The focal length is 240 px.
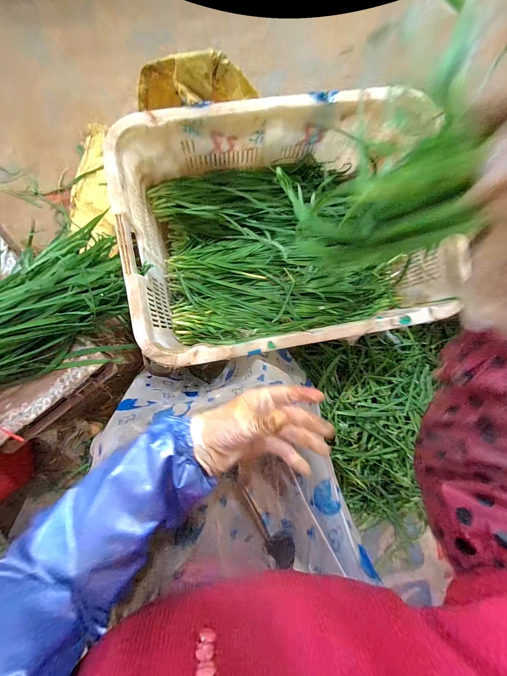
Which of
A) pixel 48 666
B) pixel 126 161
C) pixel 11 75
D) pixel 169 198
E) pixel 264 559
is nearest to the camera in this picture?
pixel 48 666

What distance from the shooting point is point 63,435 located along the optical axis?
2.318 ft

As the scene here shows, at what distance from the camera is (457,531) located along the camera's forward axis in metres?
0.192

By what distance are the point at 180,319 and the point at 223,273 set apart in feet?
0.521

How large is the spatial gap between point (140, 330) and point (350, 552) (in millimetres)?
461

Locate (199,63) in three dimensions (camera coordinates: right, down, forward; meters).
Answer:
(-0.093, -0.472, 0.412)

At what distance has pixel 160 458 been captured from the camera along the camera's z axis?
0.719 ft

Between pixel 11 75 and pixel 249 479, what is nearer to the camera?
pixel 249 479

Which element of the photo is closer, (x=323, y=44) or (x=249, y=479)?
(x=249, y=479)

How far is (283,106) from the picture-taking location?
1.513 ft

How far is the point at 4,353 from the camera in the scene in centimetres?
43.5

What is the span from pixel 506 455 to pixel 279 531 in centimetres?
25.9

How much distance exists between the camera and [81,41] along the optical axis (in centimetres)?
70.4

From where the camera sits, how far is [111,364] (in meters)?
0.534

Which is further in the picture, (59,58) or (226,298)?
(59,58)

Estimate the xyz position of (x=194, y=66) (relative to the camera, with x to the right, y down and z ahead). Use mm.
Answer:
(-101, -467, 412)

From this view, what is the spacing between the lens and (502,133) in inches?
4.63

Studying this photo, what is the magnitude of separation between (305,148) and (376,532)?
111.7 centimetres

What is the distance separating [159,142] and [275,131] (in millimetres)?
240

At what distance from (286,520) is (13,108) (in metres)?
1.233

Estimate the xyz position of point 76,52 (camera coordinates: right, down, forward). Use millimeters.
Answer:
(-525, -844, 710)

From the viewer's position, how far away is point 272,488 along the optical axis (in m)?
0.324

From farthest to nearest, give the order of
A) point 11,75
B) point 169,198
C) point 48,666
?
point 11,75 > point 169,198 > point 48,666
